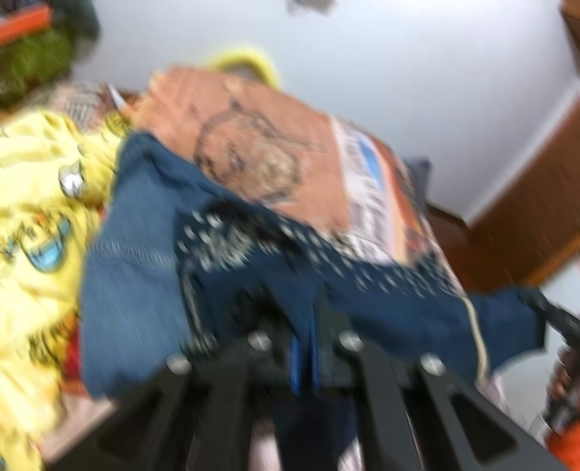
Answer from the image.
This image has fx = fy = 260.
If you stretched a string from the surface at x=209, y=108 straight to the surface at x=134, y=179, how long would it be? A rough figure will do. Estimated: 22 cm.
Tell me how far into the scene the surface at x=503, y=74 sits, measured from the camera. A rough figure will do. Looks like 98 cm.
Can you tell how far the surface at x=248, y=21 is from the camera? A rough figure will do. About 88 cm.
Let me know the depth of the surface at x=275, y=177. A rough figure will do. It's about 48 cm away.
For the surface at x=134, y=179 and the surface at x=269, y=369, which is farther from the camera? The surface at x=134, y=179.
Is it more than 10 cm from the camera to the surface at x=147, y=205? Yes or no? yes
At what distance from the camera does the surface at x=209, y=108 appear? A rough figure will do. 40 cm.
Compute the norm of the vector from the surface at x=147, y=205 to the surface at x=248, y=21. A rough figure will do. Roughly 113 cm in a straight line.
